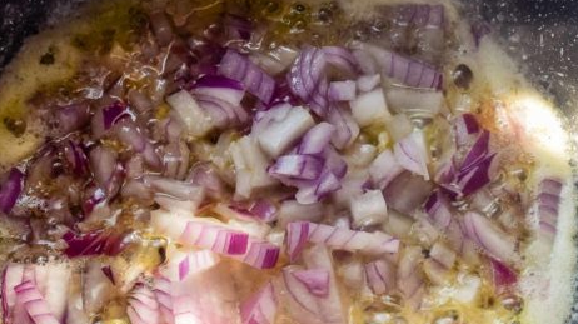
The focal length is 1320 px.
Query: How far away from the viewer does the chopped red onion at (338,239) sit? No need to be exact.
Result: 378 millimeters.
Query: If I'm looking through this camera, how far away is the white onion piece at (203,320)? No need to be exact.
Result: 367 millimeters.
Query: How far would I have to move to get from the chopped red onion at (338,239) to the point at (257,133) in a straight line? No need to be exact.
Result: 41 millimeters.
